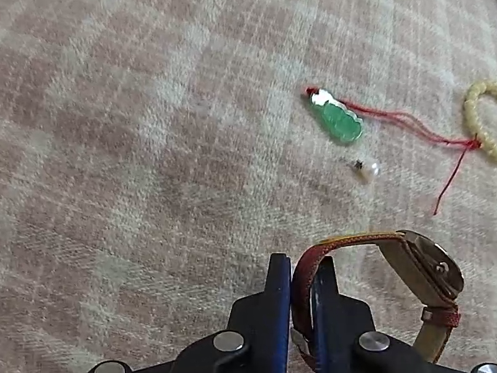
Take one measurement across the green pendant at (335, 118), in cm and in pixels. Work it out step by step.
True size: about 3.2 cm
Edges: (307, 97), (359, 137)
Apparent size = sqrt((359 - 307)^2 + (137 - 97)^2) = 66 px
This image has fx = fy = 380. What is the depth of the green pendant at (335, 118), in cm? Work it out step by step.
Depth = focal length * true size / apparent size = 380 * 3.2 / 66 = 18.4 cm
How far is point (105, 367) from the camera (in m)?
0.064
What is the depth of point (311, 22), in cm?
20.2
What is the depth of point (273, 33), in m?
0.191
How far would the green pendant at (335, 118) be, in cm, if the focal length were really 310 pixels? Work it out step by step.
Depth = focal length * true size / apparent size = 310 * 3.2 / 66 = 15.0 cm
